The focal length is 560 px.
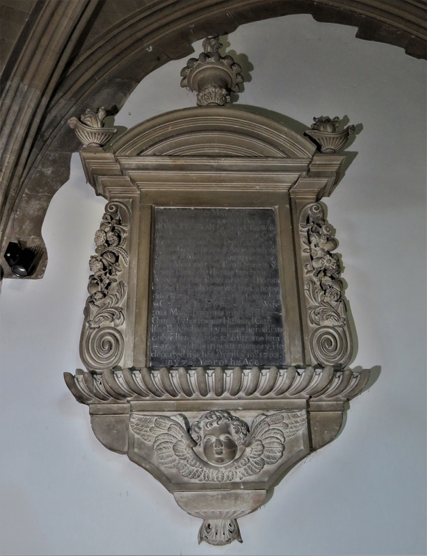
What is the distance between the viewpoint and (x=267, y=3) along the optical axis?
5.50 m

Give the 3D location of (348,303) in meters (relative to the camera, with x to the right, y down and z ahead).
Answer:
(1.03, 0.19, 4.25)

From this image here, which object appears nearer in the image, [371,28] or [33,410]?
[33,410]

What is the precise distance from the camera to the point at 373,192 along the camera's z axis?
4641 millimetres

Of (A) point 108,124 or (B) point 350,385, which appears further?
(A) point 108,124

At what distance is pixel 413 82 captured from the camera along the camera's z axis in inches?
204

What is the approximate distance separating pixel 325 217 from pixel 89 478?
2658mm

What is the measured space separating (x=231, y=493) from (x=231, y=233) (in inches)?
74.4

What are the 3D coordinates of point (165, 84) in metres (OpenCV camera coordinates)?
(-0.44, -1.78, 5.11)

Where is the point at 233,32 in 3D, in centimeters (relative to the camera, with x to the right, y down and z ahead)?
(19, -239, 541)

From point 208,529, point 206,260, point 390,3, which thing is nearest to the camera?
point 208,529

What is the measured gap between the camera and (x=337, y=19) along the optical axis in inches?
215

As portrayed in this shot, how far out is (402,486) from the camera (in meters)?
3.69

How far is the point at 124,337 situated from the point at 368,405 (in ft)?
5.85

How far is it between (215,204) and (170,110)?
114cm

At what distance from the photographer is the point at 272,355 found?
3889 mm

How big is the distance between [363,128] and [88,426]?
11.2 feet

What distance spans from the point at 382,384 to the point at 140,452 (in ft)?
5.76

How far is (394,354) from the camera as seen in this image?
13.4 ft

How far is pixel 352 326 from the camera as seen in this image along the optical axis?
417cm

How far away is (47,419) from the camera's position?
3803 mm

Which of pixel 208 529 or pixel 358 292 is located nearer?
pixel 208 529

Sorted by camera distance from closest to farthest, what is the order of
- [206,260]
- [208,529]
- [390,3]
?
[208,529], [206,260], [390,3]
